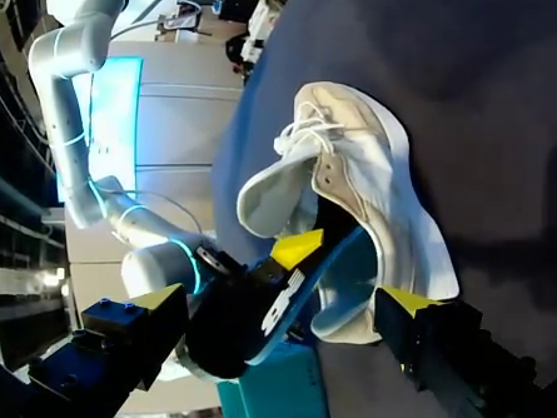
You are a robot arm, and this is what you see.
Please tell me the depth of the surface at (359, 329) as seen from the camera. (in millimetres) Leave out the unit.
165
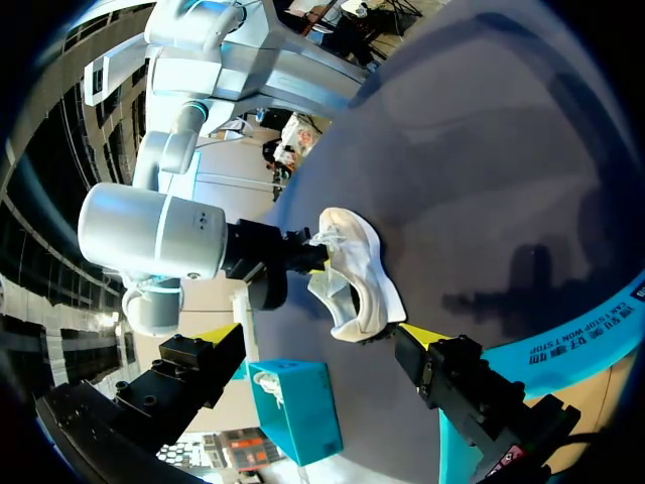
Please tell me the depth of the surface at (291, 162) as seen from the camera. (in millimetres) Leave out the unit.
2604
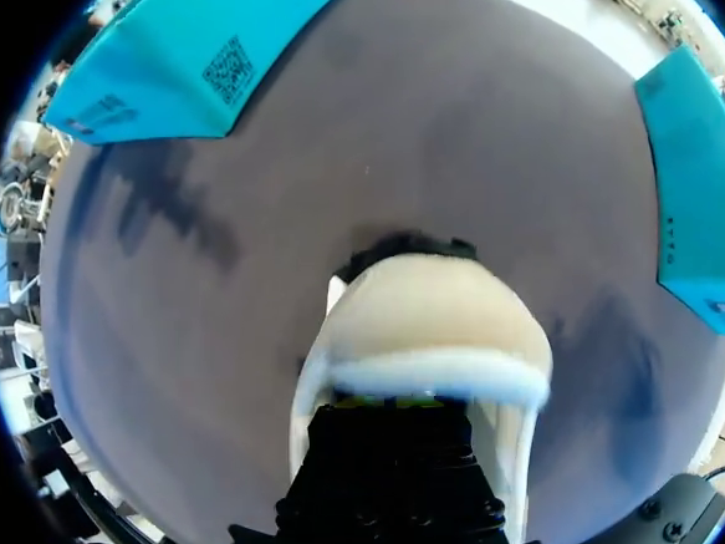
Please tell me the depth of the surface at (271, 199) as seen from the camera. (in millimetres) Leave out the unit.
162
